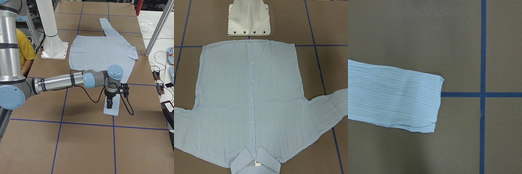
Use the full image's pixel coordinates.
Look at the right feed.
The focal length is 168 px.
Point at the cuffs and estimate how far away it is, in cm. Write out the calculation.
Position in the image: (382, 98)
Edges: (365, 121), (377, 65)
Apparent span = √((377 − 365)² + (121 − 65)²) = 57 px
Physical span ≈ 11.8 cm
Depth = focal length × physical span / apparent span = 168 × 11.8 / 57 = 34.8 cm
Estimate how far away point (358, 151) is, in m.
0.35
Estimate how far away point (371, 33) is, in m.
0.34
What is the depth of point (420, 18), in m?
0.34
